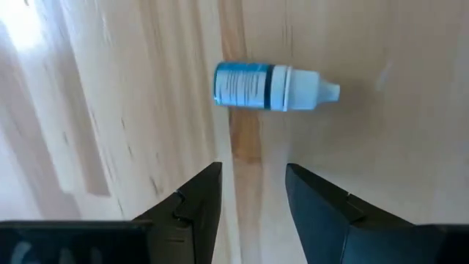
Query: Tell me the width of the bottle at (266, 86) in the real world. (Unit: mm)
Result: 17 mm
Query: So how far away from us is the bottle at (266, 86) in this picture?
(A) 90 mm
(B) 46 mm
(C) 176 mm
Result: A
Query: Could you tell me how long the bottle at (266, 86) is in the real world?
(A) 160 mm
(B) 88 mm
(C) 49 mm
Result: C
